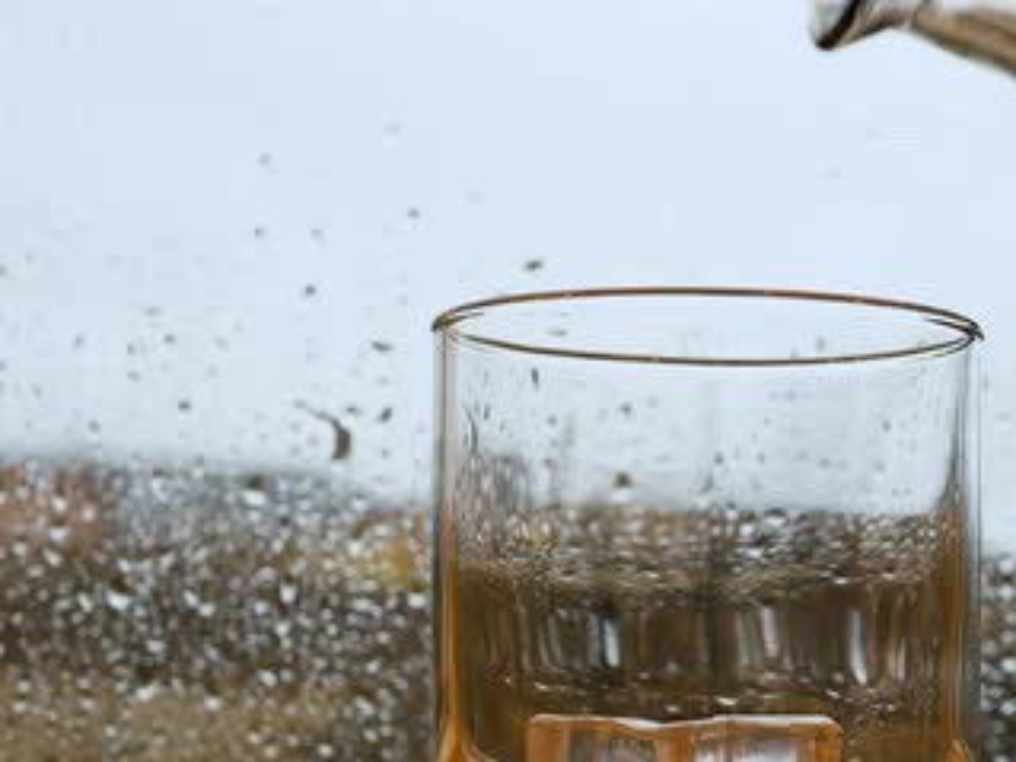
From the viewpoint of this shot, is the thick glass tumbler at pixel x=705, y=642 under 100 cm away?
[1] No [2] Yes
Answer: 2
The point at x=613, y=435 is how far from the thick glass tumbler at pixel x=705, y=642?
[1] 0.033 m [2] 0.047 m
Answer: 1
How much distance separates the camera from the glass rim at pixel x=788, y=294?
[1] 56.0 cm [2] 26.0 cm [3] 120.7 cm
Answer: 1
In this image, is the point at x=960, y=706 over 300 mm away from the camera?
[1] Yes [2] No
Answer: 1
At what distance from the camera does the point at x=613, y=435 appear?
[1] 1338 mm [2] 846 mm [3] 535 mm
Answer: 3
